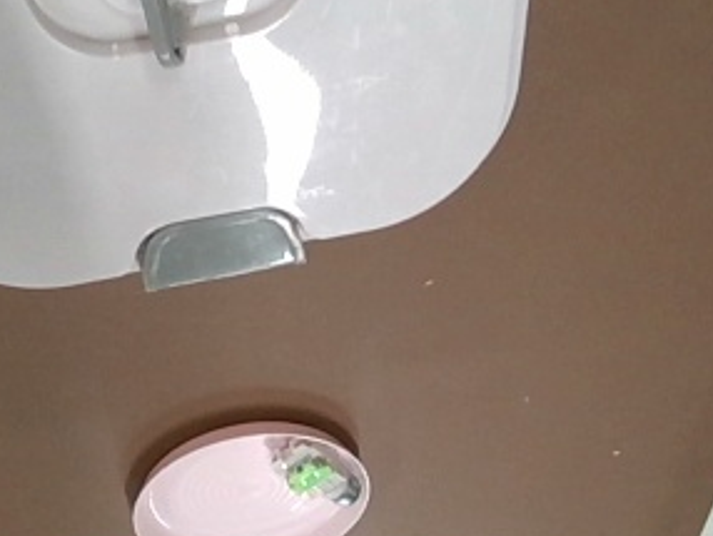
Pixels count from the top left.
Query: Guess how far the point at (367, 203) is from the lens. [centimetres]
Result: The point at (367, 203) sits about 37.8 cm away.
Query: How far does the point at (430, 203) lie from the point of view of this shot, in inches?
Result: Approximately 15.2 in.
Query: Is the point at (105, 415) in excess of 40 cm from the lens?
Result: yes
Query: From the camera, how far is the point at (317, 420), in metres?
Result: I'd say 0.710 m.
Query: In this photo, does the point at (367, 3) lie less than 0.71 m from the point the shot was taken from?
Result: yes
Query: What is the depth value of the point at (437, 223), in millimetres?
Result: Close to 603 mm.
